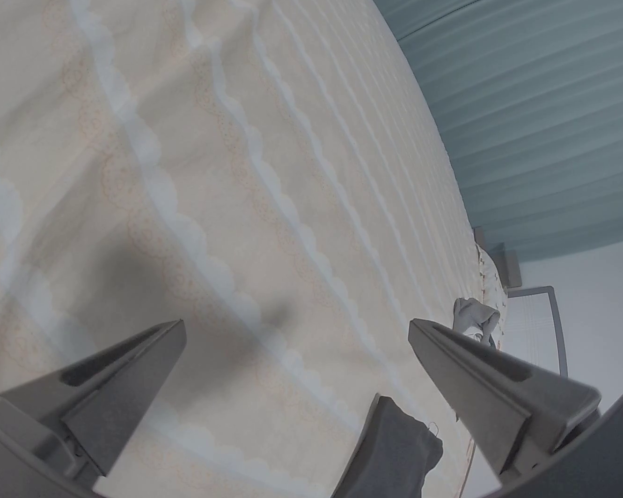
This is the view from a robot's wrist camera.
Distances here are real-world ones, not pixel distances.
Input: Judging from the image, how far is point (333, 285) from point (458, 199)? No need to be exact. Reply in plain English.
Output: The straight-line distance between point (333, 285) and point (458, 199) is 43 in.
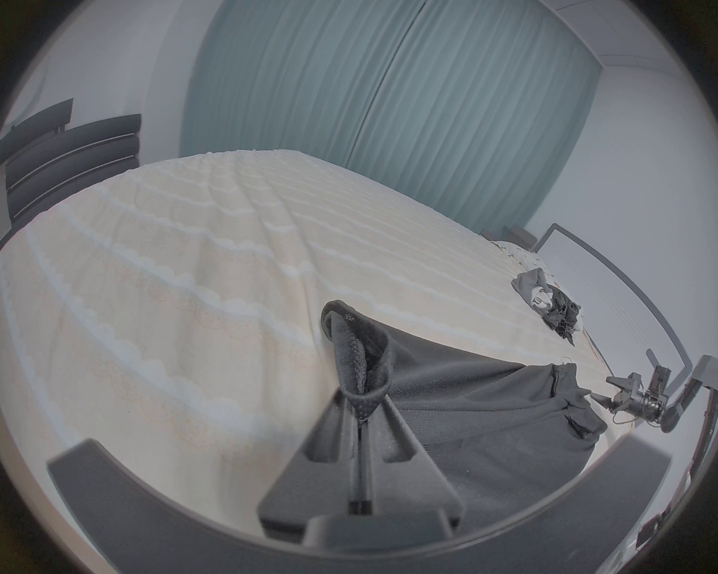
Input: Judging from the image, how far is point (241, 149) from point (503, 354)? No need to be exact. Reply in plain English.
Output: The straight-line distance between point (241, 149) and point (503, 354) is 79 in.
